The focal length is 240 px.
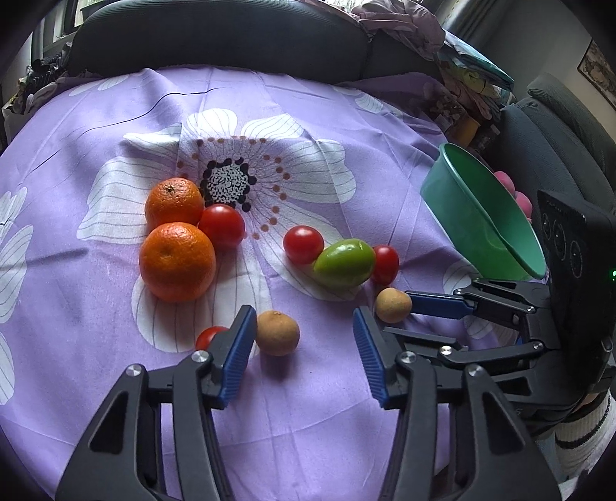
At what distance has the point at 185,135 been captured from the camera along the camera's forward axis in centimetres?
16.1

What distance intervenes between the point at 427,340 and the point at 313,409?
0.244 feet

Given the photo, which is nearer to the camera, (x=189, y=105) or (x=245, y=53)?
(x=189, y=105)

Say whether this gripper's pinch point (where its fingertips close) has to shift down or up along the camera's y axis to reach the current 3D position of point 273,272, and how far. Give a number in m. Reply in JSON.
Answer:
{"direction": "up", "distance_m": 0.021}

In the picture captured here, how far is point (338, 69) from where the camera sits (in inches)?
17.56

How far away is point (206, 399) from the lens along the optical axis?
0.198 feet

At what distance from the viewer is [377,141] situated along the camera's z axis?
30.7 cm

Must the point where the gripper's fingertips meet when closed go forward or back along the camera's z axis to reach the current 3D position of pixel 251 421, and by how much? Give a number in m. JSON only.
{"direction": "back", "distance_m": 0.036}

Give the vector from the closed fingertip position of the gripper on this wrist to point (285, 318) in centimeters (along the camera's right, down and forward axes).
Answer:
(-1.3, 0.1, -0.7)

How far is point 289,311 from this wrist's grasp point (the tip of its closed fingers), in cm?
2.1

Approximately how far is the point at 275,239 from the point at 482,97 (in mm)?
871

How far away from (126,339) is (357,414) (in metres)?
0.131

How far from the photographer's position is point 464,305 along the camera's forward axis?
0.140m

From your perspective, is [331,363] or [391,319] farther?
[391,319]

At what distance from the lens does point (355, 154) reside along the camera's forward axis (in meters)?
0.225

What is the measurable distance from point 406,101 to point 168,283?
0.689m

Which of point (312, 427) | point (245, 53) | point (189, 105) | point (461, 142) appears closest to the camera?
point (312, 427)

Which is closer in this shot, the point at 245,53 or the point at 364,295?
the point at 364,295

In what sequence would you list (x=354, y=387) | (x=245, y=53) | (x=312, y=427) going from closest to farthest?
(x=312, y=427)
(x=354, y=387)
(x=245, y=53)

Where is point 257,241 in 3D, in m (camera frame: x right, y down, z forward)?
(-0.037, -0.007, 0.168)

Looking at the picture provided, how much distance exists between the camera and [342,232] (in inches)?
7.60

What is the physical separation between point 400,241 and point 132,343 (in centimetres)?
20.3

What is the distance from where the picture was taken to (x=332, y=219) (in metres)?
0.194

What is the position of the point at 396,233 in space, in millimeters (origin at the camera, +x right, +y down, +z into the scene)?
(75, -16, 192)

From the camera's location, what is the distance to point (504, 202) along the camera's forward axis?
263mm

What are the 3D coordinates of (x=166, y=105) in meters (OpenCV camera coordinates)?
(-0.163, -0.169, 0.196)

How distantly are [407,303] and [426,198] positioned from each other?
13.2cm
